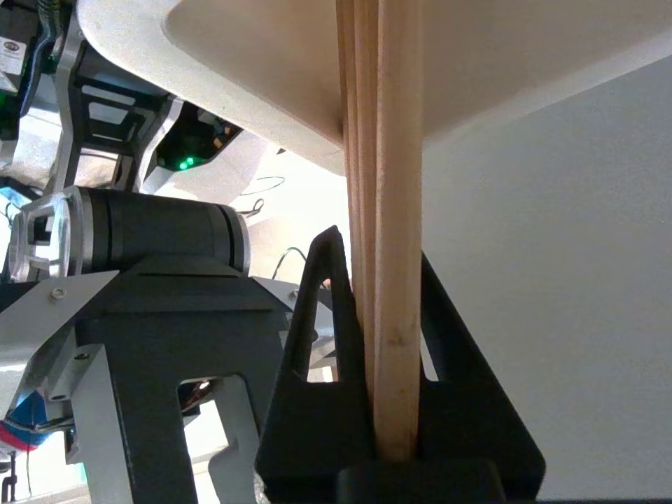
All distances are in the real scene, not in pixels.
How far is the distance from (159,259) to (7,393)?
15.9 cm

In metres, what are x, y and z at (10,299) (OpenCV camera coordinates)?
(-0.229, 0.034, 0.308)

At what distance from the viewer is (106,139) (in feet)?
2.159

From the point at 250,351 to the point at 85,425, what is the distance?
150mm

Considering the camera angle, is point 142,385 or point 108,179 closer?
point 142,385

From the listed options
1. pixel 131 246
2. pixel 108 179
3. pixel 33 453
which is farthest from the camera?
pixel 33 453

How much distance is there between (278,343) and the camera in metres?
0.432

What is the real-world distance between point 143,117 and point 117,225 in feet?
1.013

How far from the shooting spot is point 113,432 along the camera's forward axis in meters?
0.322

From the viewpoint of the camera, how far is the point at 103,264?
404 mm

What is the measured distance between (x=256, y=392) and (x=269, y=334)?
0.193 feet

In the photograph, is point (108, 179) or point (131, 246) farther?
point (108, 179)

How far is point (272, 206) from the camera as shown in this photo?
153.0cm

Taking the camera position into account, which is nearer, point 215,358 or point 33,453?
point 215,358

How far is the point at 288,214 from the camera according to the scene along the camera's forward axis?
1.543 metres

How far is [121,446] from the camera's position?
1.018 feet

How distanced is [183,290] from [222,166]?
0.413m

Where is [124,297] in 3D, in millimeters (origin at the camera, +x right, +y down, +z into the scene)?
(-172, 37, 361)

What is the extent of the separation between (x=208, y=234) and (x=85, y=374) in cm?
17.8

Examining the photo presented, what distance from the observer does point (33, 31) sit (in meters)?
0.496

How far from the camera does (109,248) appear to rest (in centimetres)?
40.7

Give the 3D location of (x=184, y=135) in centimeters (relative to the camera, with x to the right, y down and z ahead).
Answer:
(-26.3, -20.0, 77.5)

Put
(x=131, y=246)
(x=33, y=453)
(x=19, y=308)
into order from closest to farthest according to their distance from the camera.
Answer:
(x=19, y=308)
(x=131, y=246)
(x=33, y=453)
